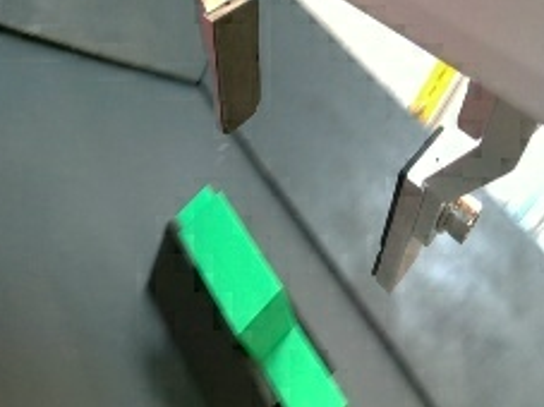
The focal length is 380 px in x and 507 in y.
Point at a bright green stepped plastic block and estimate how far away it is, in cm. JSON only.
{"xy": [243, 286], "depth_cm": 20.2}
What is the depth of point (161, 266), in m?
0.27
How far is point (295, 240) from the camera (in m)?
0.45
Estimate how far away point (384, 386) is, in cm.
37.1
